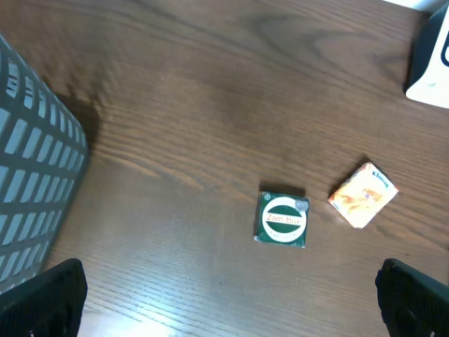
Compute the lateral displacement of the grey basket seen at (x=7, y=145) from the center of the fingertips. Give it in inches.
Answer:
left 5.9
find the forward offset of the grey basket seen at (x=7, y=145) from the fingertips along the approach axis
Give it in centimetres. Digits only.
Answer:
12.1
